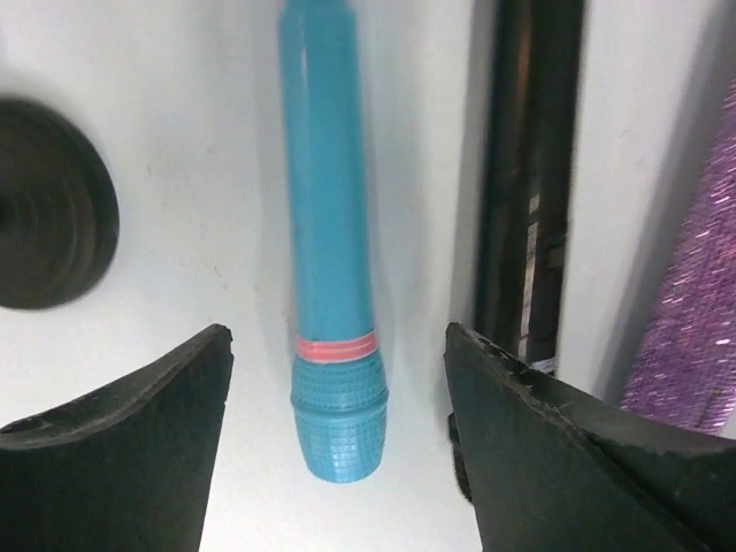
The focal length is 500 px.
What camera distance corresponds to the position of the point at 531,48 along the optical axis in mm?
177

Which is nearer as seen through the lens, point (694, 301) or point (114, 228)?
point (694, 301)

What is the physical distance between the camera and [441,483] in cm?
26.4

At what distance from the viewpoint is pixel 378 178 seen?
224 millimetres

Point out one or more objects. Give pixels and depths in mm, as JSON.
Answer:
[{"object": "turquoise microphone", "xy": [331, 230], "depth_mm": 200}, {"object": "black microphone", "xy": [528, 173], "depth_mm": 186}]

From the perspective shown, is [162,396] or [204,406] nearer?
[162,396]

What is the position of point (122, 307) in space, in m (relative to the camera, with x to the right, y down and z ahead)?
(-0.132, 0.017, 0.258)

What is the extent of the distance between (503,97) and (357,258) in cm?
8.2

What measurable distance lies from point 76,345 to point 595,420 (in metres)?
0.276

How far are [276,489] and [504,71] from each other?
241 mm

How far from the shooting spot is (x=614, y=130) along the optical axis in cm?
20.7

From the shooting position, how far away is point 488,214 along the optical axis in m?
0.197

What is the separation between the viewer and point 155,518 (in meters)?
0.085

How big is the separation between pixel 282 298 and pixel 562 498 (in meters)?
0.187

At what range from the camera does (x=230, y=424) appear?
0.270 metres

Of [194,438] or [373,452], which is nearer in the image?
[194,438]

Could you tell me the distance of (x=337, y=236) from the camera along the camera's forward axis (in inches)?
7.91

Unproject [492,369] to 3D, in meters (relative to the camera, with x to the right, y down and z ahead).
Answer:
(0.026, 0.020, 0.107)
